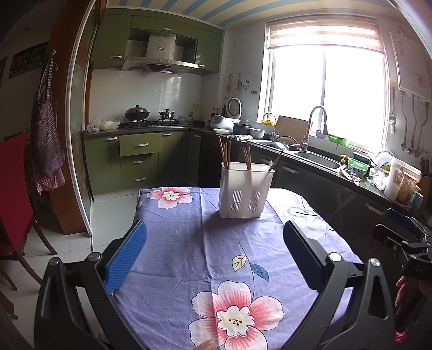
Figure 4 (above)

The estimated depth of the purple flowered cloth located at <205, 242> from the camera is fifteen inches.
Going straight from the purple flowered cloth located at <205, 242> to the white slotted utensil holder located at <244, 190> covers seven inches.
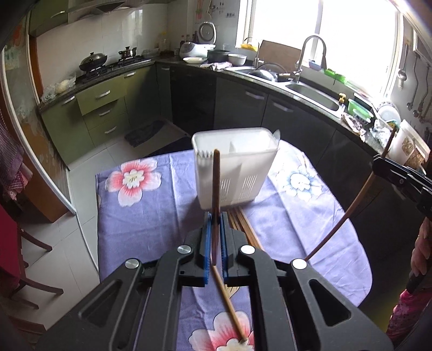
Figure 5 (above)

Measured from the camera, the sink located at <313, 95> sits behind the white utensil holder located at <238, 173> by twenty-five inches.
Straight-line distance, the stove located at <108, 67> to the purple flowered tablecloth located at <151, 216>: seventy-two inches.
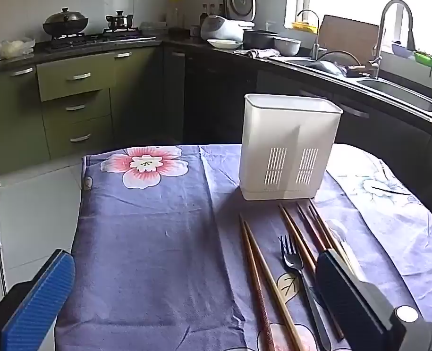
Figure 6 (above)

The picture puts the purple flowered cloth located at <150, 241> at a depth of fifteen inches.
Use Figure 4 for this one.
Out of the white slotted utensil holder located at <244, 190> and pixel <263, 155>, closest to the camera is the white slotted utensil holder located at <244, 190>.
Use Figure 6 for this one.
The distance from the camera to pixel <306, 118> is fifteen inches.
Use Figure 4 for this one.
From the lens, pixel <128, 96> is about seventy-two inches away.
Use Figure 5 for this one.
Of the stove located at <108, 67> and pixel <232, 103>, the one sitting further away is the stove located at <108, 67>.
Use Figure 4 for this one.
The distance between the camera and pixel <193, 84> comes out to ninety-two inches.
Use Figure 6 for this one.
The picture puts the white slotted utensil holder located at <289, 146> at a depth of sixteen inches.
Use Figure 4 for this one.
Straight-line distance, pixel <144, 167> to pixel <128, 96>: forty-one inches.
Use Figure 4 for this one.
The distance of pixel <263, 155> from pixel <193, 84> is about seventy-four inches.
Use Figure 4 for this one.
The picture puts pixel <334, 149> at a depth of forty-six inches.
